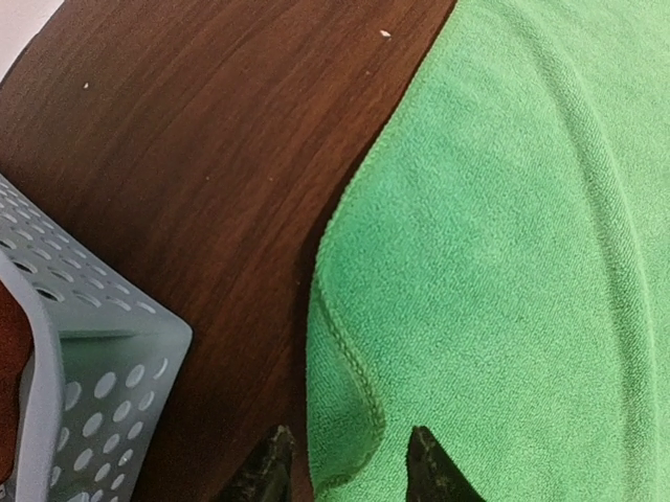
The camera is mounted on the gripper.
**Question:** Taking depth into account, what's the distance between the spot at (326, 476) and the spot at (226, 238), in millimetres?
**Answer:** 103

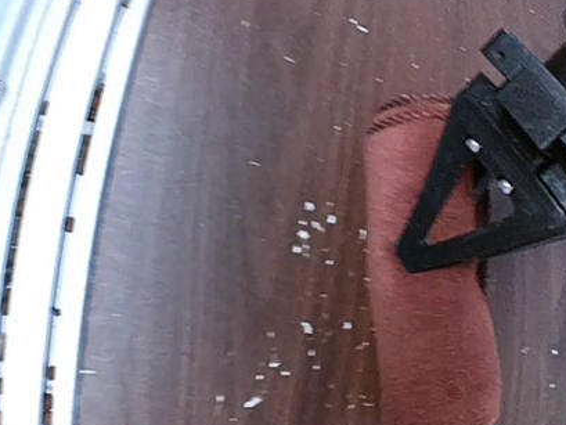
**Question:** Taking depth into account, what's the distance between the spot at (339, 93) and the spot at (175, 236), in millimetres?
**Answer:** 119

